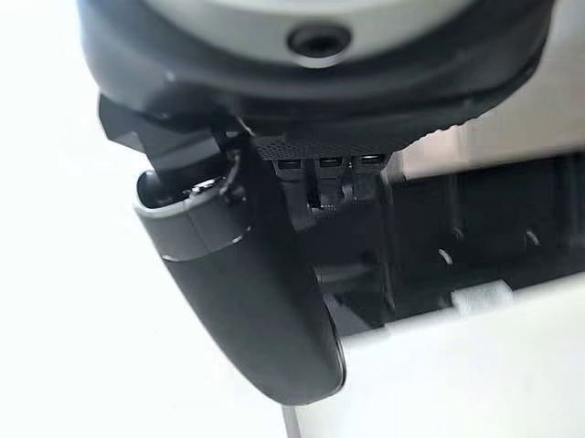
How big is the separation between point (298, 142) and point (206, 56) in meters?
0.03

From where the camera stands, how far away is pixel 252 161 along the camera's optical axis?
6.0cm

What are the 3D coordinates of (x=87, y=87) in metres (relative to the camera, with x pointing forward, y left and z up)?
(0.197, 0.147, 0.102)

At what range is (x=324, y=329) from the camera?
8.0 cm

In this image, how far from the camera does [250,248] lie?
6.1 cm

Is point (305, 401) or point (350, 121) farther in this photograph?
point (305, 401)

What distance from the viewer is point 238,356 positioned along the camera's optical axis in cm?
7.4

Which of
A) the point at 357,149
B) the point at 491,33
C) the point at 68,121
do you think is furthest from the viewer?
the point at 68,121

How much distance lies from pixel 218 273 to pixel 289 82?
0.131ft

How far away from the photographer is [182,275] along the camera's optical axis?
6.1cm

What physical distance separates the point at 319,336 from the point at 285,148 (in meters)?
0.05

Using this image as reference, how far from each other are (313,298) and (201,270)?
0.03 meters

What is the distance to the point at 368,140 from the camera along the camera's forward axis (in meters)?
0.07

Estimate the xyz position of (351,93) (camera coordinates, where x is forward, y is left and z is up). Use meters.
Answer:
(0.046, -0.010, 0.023)

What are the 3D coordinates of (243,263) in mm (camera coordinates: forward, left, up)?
(61, 11, -7)

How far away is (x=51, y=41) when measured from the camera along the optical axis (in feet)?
0.62

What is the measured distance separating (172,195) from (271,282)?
0.097 feet

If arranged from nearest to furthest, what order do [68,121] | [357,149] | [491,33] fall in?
[491,33] < [357,149] < [68,121]

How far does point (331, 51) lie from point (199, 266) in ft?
0.15

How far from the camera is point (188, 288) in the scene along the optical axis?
6.3cm

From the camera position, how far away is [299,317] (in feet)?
0.24

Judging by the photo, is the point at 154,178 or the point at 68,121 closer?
the point at 154,178

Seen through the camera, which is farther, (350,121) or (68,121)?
(68,121)
